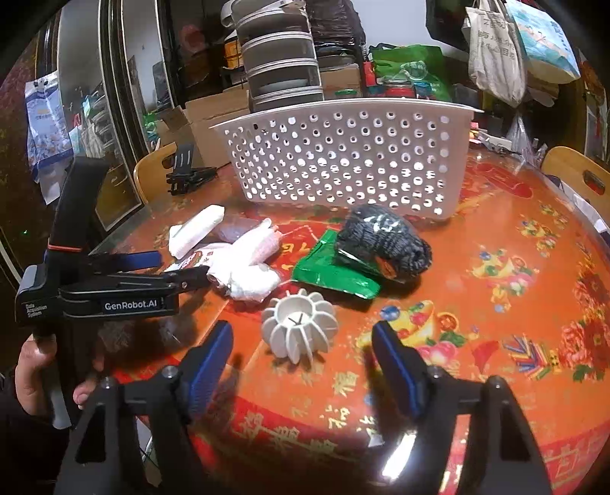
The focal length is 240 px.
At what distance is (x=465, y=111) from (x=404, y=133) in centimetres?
5.9

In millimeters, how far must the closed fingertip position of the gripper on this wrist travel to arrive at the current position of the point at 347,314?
40

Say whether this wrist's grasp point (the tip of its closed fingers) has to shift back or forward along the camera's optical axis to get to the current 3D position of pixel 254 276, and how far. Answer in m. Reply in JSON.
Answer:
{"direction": "forward", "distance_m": 0.035}

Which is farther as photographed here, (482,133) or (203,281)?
(482,133)

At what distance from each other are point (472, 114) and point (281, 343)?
21.5cm

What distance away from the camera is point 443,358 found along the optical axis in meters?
0.11

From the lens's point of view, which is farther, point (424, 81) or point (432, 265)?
point (424, 81)

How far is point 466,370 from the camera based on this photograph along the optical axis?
103 mm

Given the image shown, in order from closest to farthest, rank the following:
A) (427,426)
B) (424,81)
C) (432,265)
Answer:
(427,426) < (432,265) < (424,81)

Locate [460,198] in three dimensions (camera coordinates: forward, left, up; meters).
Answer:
(0.252, -0.211, 0.084)

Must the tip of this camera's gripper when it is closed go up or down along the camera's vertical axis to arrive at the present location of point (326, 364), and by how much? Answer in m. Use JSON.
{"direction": "down", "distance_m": 0.025}

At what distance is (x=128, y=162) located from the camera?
67.2cm

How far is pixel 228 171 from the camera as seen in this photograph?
502 millimetres

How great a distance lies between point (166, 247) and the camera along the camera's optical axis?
0.28 m

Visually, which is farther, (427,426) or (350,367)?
(350,367)

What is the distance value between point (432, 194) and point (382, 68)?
1132 mm

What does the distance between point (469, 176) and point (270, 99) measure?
580 mm

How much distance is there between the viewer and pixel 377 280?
0.522 feet

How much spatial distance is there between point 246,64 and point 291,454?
2.867 ft

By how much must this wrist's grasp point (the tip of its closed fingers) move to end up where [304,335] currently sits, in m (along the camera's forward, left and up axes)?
(-0.016, 0.000, -0.001)

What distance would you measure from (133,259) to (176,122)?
44.4 cm

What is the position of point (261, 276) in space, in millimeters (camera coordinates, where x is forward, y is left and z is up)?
(166, 29, -11)

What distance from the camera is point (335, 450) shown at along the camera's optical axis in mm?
89

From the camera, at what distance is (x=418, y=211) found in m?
0.21

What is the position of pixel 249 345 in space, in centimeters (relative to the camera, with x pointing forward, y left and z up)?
(15.0, 3.6, -5.7)

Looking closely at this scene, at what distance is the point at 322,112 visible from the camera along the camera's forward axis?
0.17 metres

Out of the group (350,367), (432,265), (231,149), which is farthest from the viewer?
(231,149)
